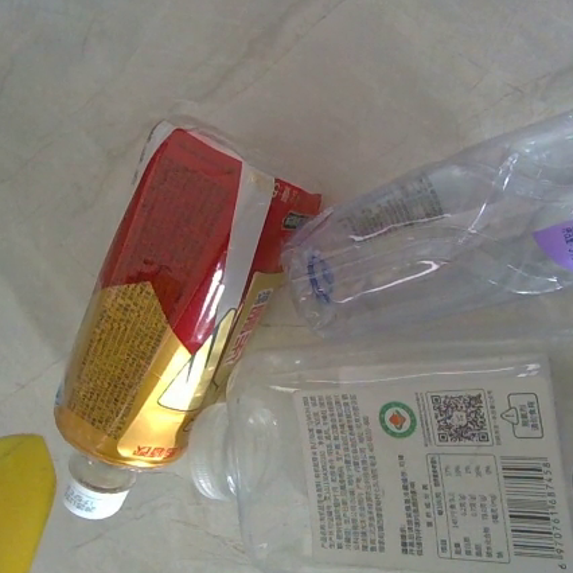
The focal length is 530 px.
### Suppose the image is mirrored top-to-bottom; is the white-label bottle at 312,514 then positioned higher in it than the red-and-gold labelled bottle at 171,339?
Yes.

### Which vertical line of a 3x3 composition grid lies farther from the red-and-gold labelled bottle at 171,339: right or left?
Right.

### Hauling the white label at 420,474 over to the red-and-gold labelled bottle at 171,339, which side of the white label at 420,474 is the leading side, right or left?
Left.

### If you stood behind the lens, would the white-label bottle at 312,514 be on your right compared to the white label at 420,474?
No.

